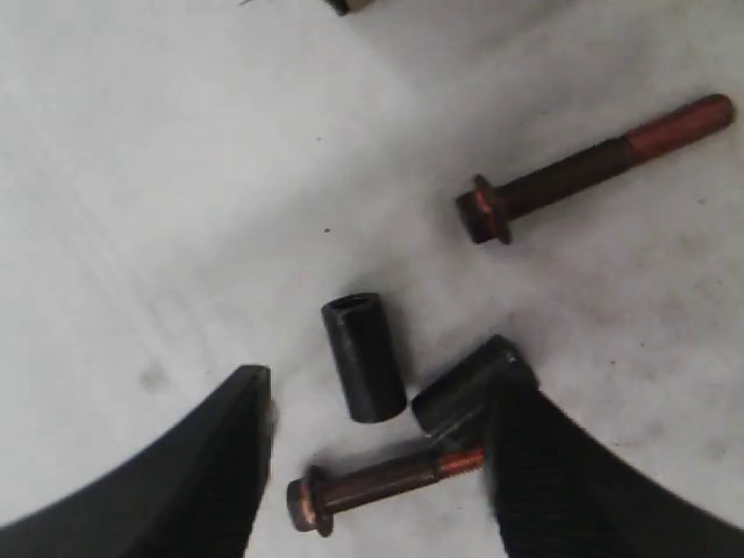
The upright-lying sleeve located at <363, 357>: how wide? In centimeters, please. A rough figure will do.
Approximately 2 cm.

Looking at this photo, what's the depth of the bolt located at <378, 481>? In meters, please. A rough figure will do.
Approximately 0.18 m.

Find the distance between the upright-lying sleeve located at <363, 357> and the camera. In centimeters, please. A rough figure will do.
Approximately 16 cm.

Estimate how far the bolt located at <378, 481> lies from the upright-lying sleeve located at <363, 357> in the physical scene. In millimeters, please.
Approximately 43 mm.

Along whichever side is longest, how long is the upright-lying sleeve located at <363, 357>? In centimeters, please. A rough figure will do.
Approximately 4 cm.

